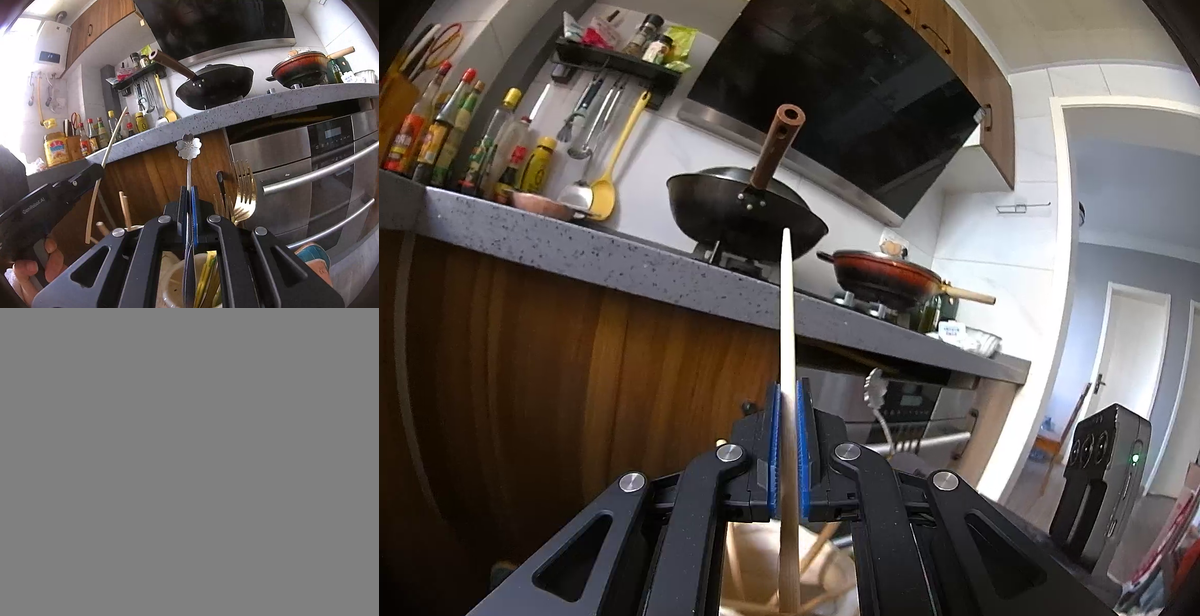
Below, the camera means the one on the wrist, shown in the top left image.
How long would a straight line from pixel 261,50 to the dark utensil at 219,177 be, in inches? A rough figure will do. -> 36
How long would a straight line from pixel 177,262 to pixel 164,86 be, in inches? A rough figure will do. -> 38
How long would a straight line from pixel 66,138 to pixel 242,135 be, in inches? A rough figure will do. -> 37
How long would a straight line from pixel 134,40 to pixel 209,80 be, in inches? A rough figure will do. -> 30
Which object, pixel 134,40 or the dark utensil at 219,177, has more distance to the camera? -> pixel 134,40
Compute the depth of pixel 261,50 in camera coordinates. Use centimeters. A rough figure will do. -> 67
